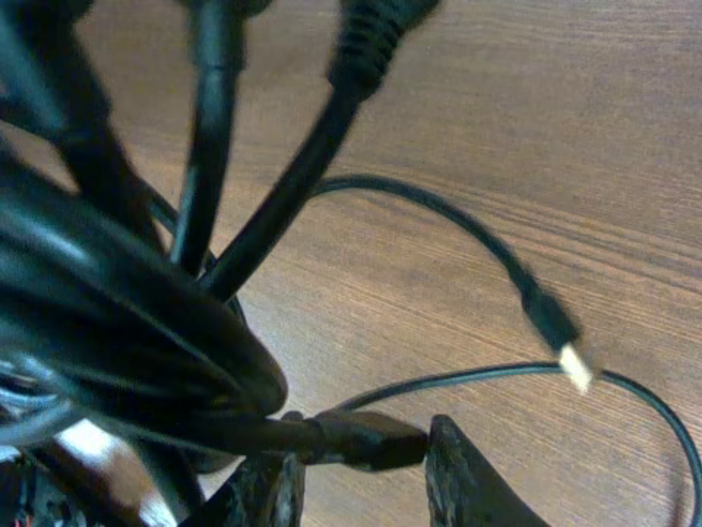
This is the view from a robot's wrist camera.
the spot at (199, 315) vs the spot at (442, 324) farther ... The spot at (442, 324)
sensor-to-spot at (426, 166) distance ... 38.7 centimeters
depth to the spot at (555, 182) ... 33.7 centimeters
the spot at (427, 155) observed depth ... 38.9 centimeters
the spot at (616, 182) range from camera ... 31.8 centimeters
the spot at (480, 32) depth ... 40.2 centimeters
